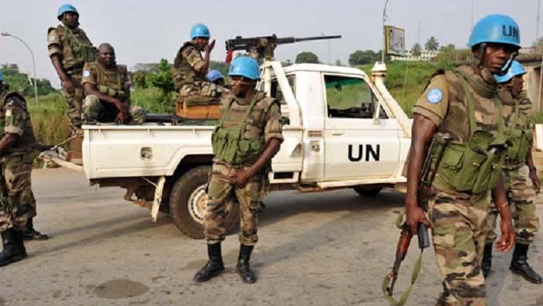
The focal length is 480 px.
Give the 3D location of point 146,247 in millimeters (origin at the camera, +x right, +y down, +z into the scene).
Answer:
(-1195, 906, 4495)

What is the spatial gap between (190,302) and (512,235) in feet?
6.80

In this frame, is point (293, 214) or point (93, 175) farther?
point (293, 214)

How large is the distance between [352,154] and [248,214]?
81.5 inches

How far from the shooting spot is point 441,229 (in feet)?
7.29

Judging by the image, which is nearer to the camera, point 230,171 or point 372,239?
point 230,171

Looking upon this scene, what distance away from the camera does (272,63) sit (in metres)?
5.46

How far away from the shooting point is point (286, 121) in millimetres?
5218

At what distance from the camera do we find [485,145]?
2.18m

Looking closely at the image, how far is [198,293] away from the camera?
11.3ft

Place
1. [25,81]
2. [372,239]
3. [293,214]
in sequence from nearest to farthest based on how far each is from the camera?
[372,239] < [293,214] < [25,81]

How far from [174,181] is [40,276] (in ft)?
4.97

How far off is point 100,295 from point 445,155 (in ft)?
8.31

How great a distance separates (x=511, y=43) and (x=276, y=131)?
1766mm

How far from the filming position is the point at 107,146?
14.1ft

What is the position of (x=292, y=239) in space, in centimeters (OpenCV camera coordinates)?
(21, 89, 489)

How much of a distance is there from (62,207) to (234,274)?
3522 mm

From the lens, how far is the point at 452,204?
2.22 m

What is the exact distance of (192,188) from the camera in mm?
4705

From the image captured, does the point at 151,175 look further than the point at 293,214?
No

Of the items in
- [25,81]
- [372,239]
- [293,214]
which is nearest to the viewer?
[372,239]

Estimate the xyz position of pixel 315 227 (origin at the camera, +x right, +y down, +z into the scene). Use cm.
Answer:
(50, 84, 539)

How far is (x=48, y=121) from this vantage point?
424 inches
